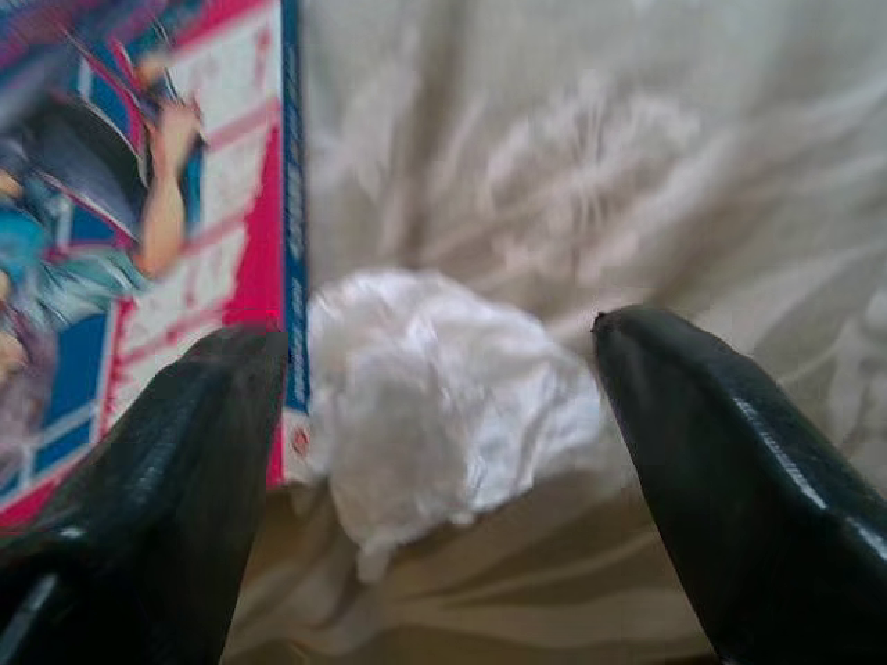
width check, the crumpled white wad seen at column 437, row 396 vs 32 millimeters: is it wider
Yep.
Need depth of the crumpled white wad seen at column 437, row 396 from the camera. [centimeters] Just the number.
12.1
